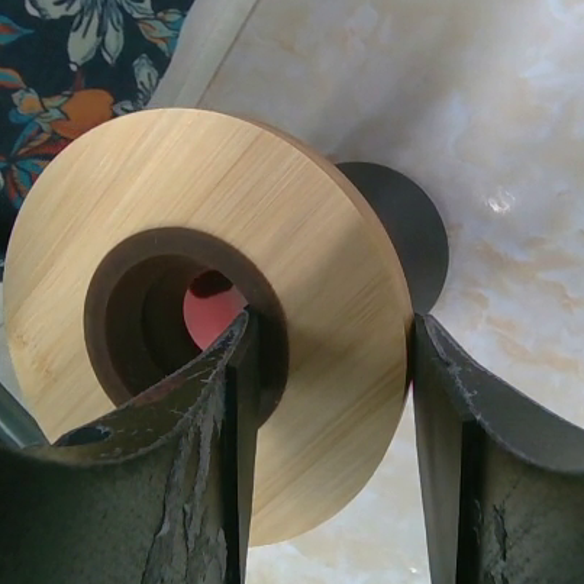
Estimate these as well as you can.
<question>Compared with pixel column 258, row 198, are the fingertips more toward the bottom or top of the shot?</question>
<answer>bottom</answer>
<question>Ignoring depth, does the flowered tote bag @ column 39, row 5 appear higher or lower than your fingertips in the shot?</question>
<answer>higher</answer>
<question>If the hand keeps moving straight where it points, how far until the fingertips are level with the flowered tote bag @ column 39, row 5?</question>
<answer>11.9 cm</answer>
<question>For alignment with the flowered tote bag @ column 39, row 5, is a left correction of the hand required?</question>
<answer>yes</answer>
